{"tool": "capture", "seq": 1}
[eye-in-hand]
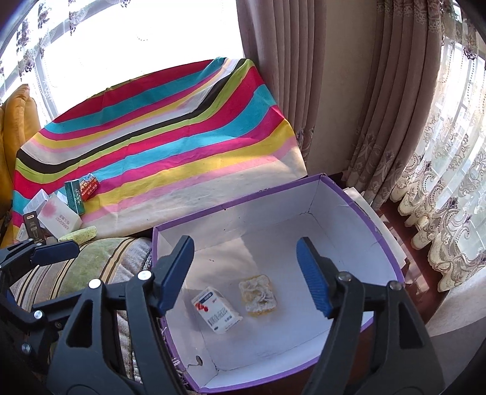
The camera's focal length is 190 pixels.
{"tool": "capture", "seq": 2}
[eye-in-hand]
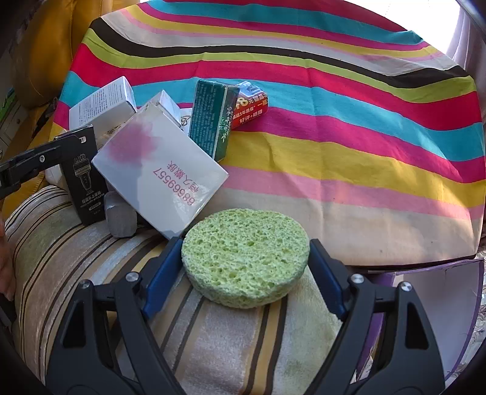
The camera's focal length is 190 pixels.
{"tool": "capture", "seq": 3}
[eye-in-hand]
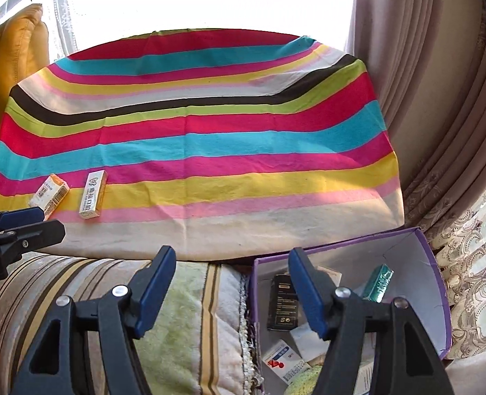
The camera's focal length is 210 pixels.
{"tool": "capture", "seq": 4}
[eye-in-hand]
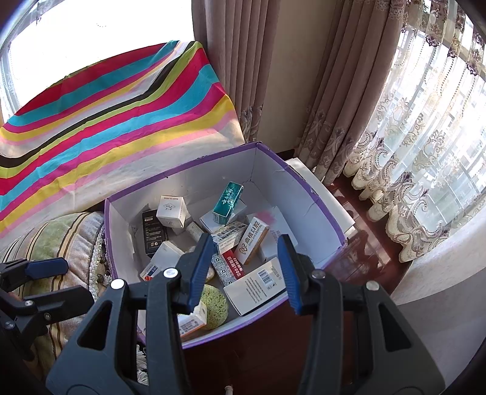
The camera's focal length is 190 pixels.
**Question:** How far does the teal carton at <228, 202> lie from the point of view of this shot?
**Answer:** Approximately 303 millimetres.

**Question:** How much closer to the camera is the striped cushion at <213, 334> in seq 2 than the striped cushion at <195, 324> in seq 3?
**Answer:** 76 millimetres.

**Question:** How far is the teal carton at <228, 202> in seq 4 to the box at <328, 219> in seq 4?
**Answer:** Approximately 161 millimetres.

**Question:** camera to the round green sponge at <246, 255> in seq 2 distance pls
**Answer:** Approximately 96 millimetres.

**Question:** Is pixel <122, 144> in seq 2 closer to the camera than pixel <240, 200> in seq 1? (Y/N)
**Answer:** Y.

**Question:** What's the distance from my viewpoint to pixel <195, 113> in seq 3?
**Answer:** Approximately 406 millimetres.

